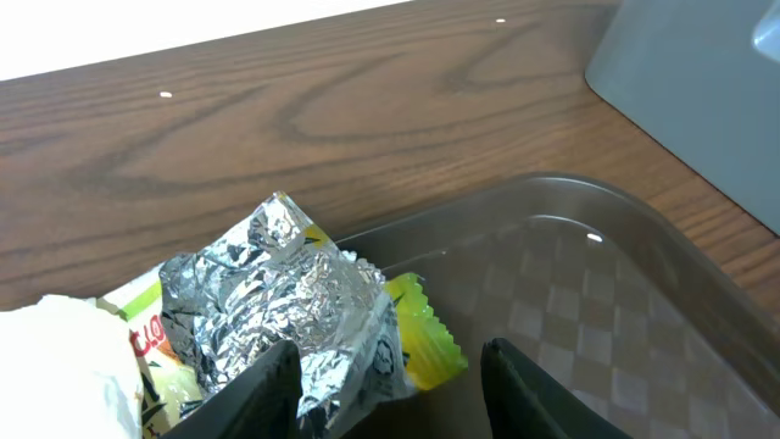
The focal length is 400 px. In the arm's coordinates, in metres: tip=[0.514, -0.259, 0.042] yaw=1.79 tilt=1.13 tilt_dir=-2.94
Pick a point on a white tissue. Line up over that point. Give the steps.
White tissue: at (61, 365)
Spot straight below the gripper: (383, 407)
Gap right in the picture ≈ -0.092 m
Gap up in the picture ≈ 0.003 m
Picture right, in the arm's axes = (cos(yaw), sin(yaw)) = (cos(1.79), sin(1.79)) = (-0.217, 0.976)
Picture up, in the arm's axes = (-sin(yaw), cos(yaw)) = (-0.976, -0.217)
Move = gap right × picture right + gap up × picture up = -0.092 × (-0.217, 0.976) + 0.003 × (-0.976, -0.217) = (0.017, -0.090) m
New position = tip + move = (0.514, -0.259) + (0.017, -0.090) = (0.531, -0.349) m
Distance to move = √(0.017² + (-0.090)²) = 0.092 m
Lined up before the move (within 0.02 m)? 0.092 ≥ 0.02, so no
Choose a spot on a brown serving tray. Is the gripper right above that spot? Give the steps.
Brown serving tray: at (573, 293)
Spot straight below the gripper: (383, 407)
Gap right in the picture ≈ 0.074 m
Gap up in the picture ≈ 0.044 m
Picture right, in the arm's axes = (cos(yaw), sin(yaw)) = (cos(1.79), sin(1.79)) = (-0.217, 0.976)
Picture up, in the arm's axes = (-sin(yaw), cos(yaw)) = (-0.976, -0.217)
Move = gap right × picture right + gap up × picture up = 0.074 × (-0.217, 0.976) + 0.044 × (-0.976, -0.217) = (-0.059, 0.063) m
New position = tip + move = (0.514, -0.259) + (-0.059, 0.063) = (0.455, -0.196) m
Distance to move = √((-0.059)² + 0.063²) = 0.086 m
Lined up (within 0.02 m)? 0.086 ≥ 0.02, so no
